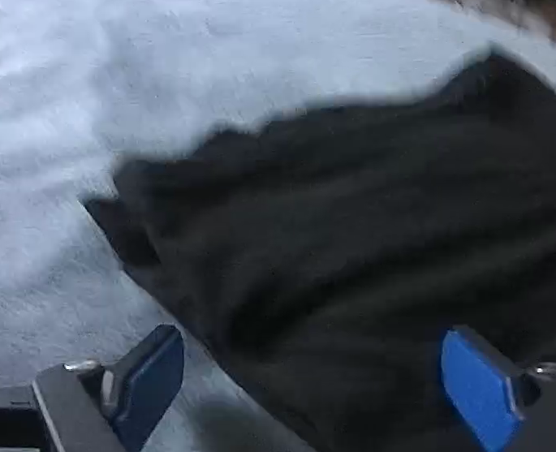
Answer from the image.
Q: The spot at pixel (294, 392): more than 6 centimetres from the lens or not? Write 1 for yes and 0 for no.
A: 1
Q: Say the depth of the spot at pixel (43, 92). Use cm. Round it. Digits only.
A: 31
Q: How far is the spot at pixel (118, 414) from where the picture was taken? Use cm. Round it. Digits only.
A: 10
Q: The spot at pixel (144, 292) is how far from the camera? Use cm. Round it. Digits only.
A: 19
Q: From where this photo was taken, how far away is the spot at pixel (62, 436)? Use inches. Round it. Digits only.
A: 3
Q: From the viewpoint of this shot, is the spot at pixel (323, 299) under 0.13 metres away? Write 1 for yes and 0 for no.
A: 0
